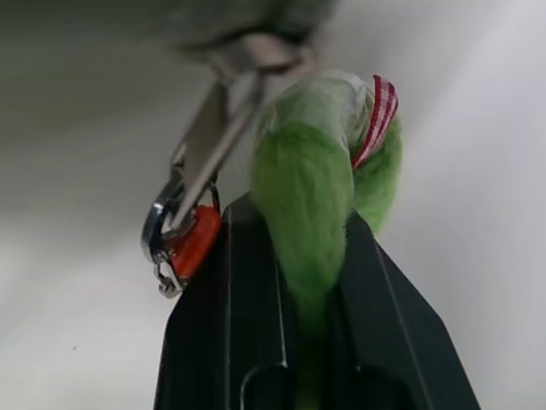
Judging from the image, how far is the green plush keychain at (305, 175) from the spot at (354, 108)? (in cm) Use a full sentence. The green plush keychain at (305, 175) and the spot at (354, 108) sit about 2.0 cm from each other.
Any idea how far the spot at (351, 289) is from the metal clasp at (188, 203)? (in cm) Use a full sentence. The real-world distance between the spot at (351, 289) and the metal clasp at (188, 203) is approximately 3.3 cm.
Compute the depth of the metal clasp at (188, 203) in camera coordinates. (in cm) Use a full sentence. The camera sees the metal clasp at (188, 203) at a depth of 8.6 cm.
In the actual world, the spot at (350, 311) is how far from the spot at (151, 236)? (in cm) Use a full sentence. The direct distance between the spot at (350, 311) and the spot at (151, 236) works out to 3.9 cm.
So how far away from us is the green plush keychain at (305, 175) in this picture? (in cm) Use a full sentence. Along the camera's viewing axis, the green plush keychain at (305, 175) is 6.9 cm out.
Depth of the spot at (184, 311) from the viewer? (in cm) Use a full sentence. From the viewpoint of this photo, the spot at (184, 311) is 6.3 cm away.
Find the real distance, not the image one, between the spot at (288, 283) and the spot at (184, 311). (in cm) Use a full sentence. The actual distance between the spot at (288, 283) and the spot at (184, 311) is close to 1.3 cm.
